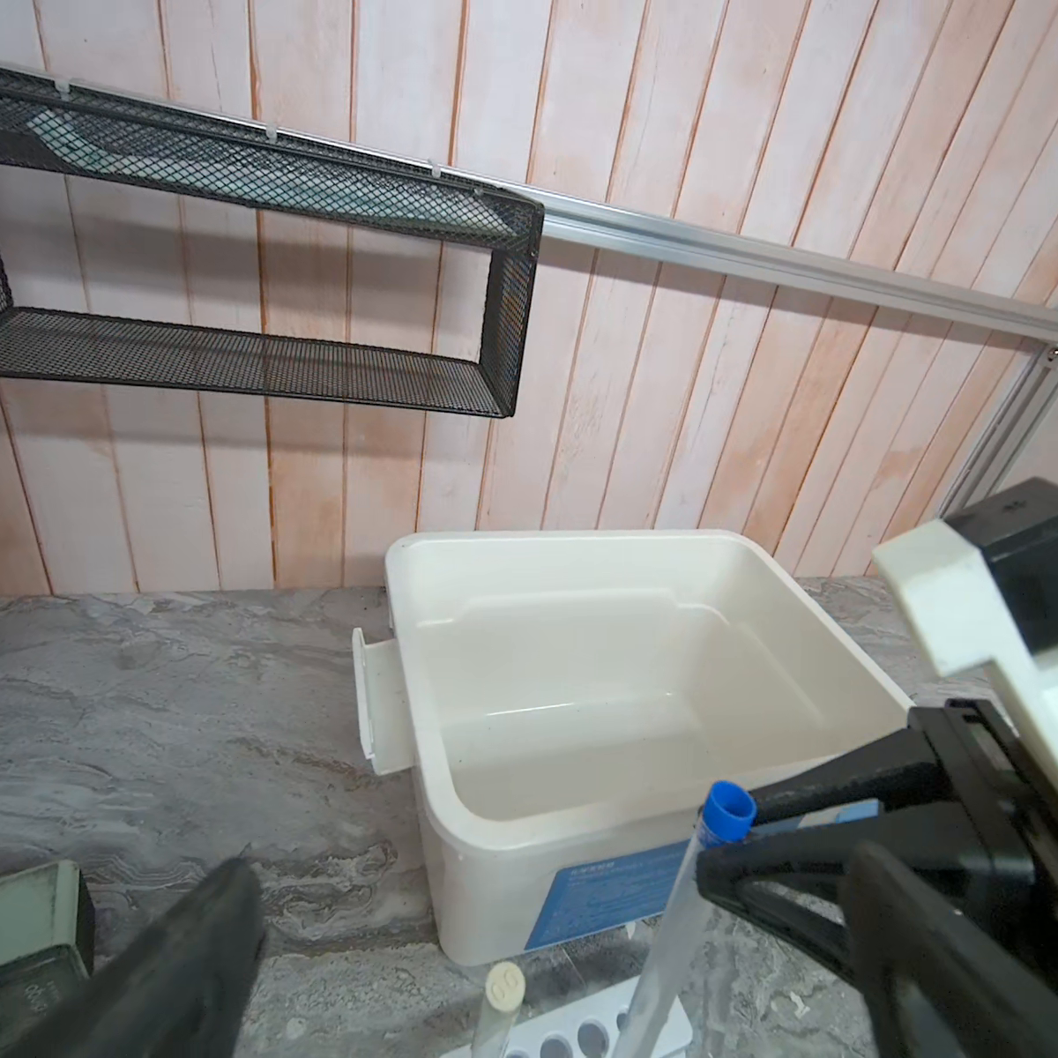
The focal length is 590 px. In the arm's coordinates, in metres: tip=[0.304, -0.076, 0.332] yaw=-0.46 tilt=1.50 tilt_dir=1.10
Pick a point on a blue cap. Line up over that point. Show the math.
Blue cap: pixel (729, 806)
Spot straight below the gripper: below the picture
Error right in the picture ≈ 0.076 m
Error up in the picture ≈ 0.076 m
Picture right, in the arm's axes = (cos(yaw), sin(yaw)) = (cos(-0.46), sin(-0.46)) = (0.896, -0.444)
Picture up, in the arm's axes = (-sin(yaw), cos(yaw)) = (0.444, 0.896)
Move = error right × picture right + error up × picture up = 0.076 × (0.896, -0.444) + 0.076 × (0.444, 0.896) = (0.102, 0.034) m
Goal = tip + move = (0.304, -0.076) + (0.102, 0.034) = (0.406, -0.042) m
Length of the move = √(0.102² + 0.034²) = 0.108 m
Already lined up (within 0.02 m)? 0.108 ≥ 0.02, so no
